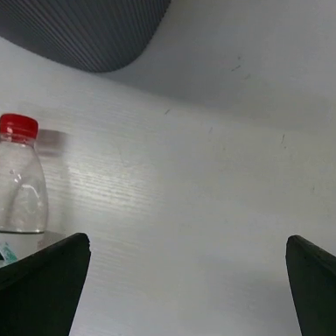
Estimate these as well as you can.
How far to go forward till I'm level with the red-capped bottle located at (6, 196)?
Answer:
Around 4.0 inches to go.
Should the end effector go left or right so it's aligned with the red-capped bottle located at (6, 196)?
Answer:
Left for the red-capped bottle located at (6, 196).
